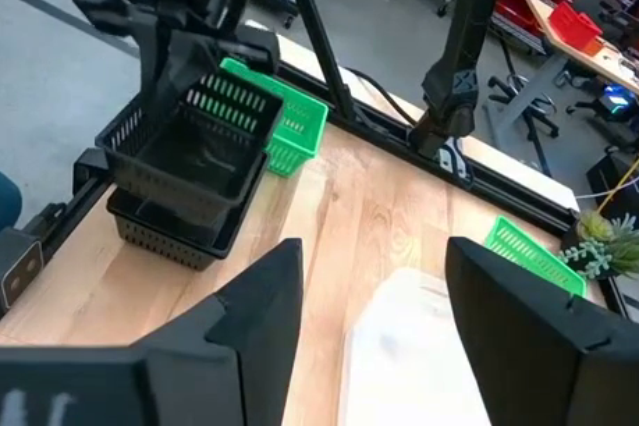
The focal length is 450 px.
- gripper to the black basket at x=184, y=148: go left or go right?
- The answer is left.
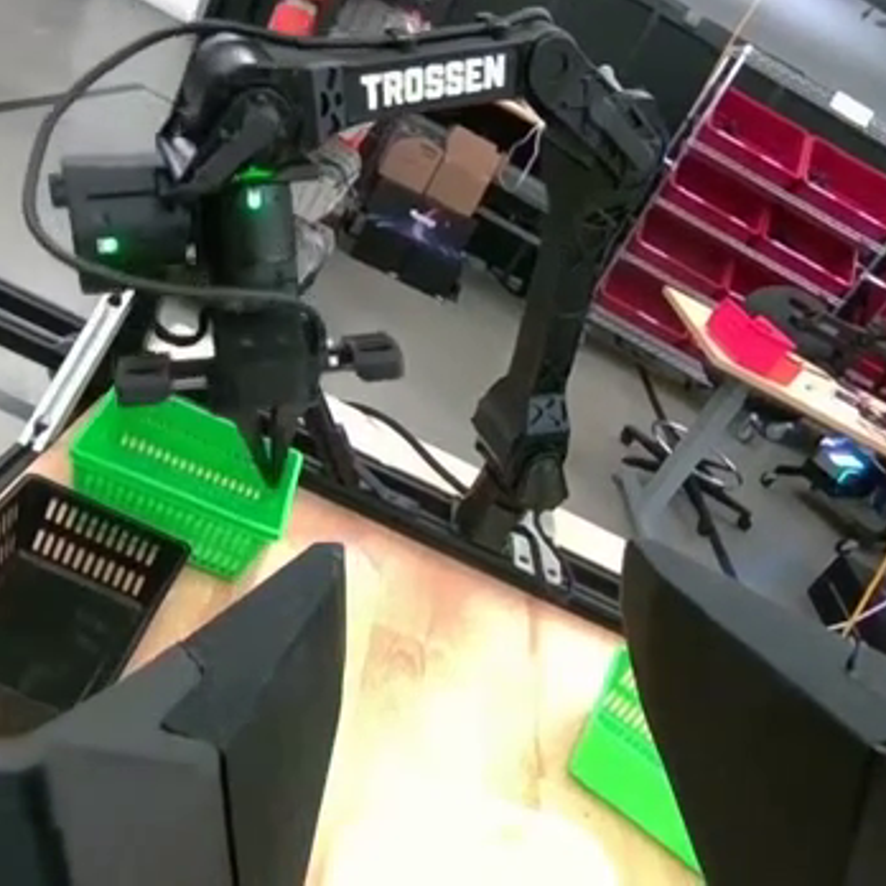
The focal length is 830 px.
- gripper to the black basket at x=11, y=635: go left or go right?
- The answer is left.
